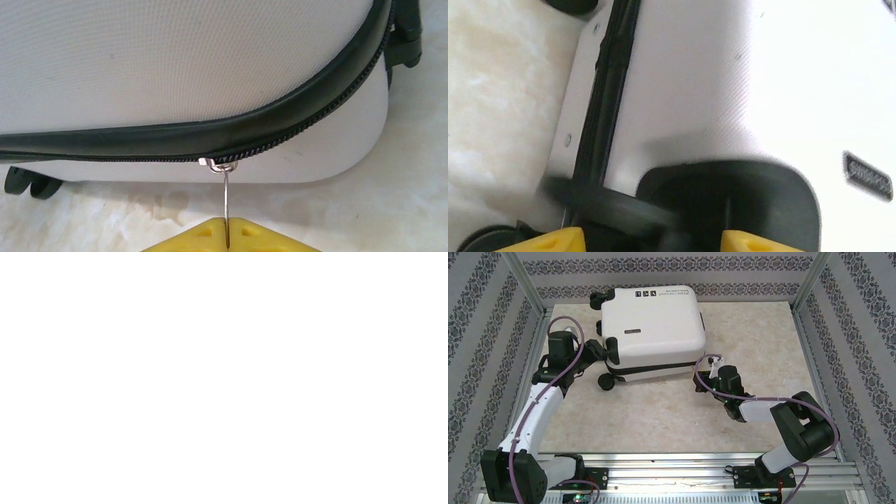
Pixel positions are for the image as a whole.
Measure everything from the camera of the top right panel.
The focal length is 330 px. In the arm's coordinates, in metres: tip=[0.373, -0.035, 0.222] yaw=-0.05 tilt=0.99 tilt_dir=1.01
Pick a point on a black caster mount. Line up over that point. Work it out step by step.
Black caster mount: pixel (639, 232)
Where the gripper would land: (652, 246)
Gap right in the picture ≈ -0.003 m
Gap up in the picture ≈ 0.003 m
Picture right, in the arm's axes = (cos(yaw), sin(yaw)) = (cos(-0.05), sin(-0.05)) = (0.999, -0.050)
Picture up, in the arm's axes = (-sin(yaw), cos(yaw)) = (0.050, 0.999)
Move = gap right × picture right + gap up × picture up = -0.003 × (0.999, -0.050) + 0.003 × (0.050, 0.999) = (-0.003, 0.003) m
New position = tip + move = (0.373, -0.035) + (-0.003, 0.003) = (0.370, -0.032) m
Distance to move = √((-0.003)² + 0.003²) = 0.004 m
Already lined up (within 0.02 m)? 0.004 < 0.02, so yes
